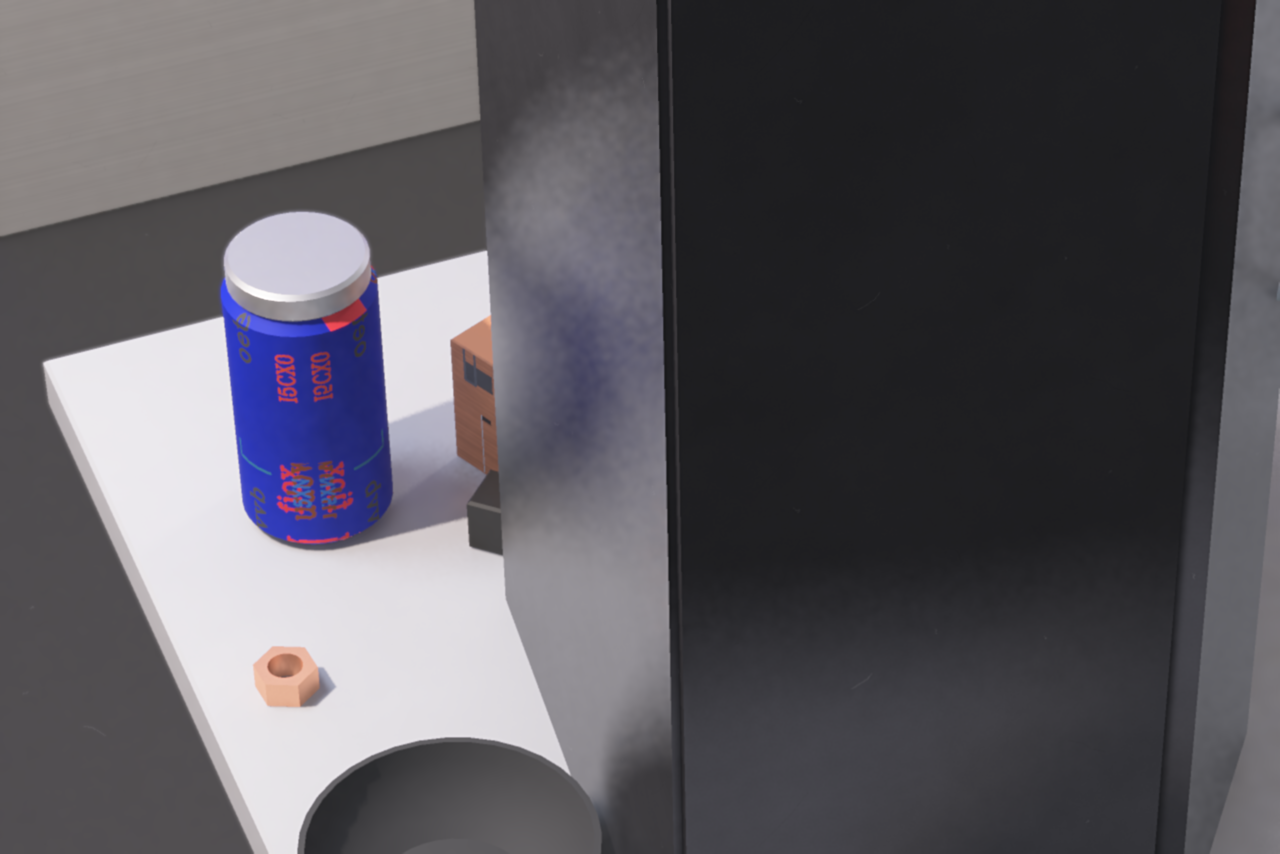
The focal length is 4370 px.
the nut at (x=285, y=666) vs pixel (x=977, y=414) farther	The nut at (x=285, y=666).
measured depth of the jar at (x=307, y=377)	2.0 m.
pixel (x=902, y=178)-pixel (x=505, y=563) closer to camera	Pixel (x=902, y=178).
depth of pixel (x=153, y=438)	2.1 m.
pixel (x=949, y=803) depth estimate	1.7 m.
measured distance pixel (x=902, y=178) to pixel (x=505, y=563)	0.5 m.
